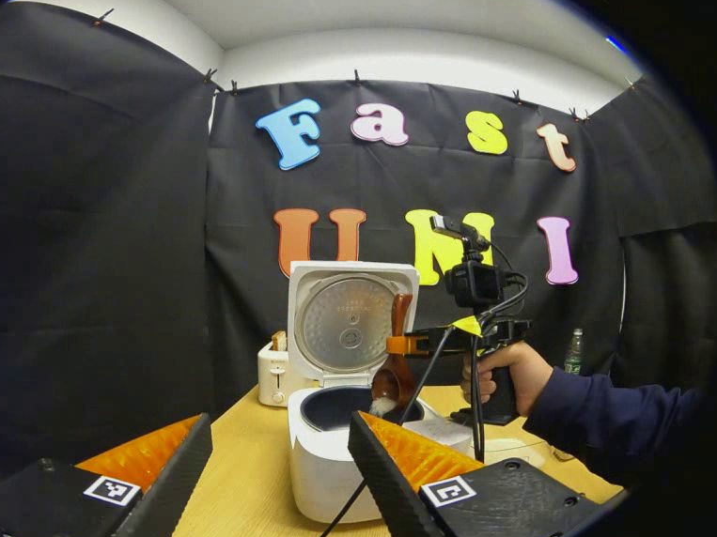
Report the depth difference of the surface at 192,265 with respect to the surface at 318,364. Report lengths in inches. Just the number.
15.4
depth of the surface at 234,199
Report lengths in inches. Just the number.
39.2
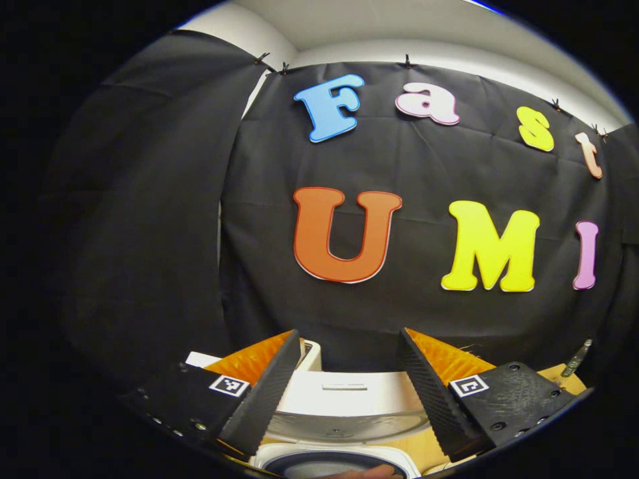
depth of the surface at 201,295
Report lengths in inches. Just the number.
23.7
